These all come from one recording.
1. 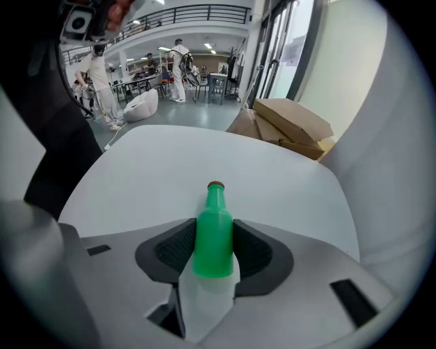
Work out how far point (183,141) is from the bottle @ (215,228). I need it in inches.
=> It's about 7.4 inches.
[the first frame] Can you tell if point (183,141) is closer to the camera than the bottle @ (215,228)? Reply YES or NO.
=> NO
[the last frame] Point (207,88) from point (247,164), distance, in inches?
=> Estimated: 161.4 inches.
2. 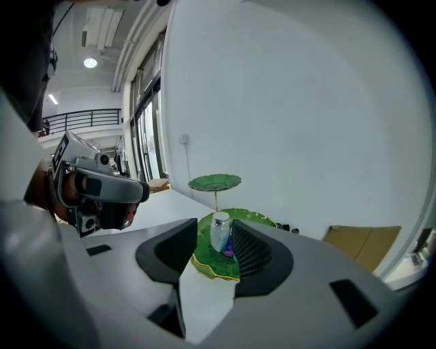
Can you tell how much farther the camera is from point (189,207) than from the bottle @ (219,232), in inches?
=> 19.7 inches farther.
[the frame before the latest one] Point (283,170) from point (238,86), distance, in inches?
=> approx 146.6 inches
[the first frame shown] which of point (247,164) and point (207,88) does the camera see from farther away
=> It would be point (207,88).
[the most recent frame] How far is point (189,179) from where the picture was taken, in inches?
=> Roughly 37.1 inches from the viewpoint.
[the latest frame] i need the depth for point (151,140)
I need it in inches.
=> Estimated at 82.3 inches.
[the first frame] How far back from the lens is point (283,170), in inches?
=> I'd estimate 7.6 inches.
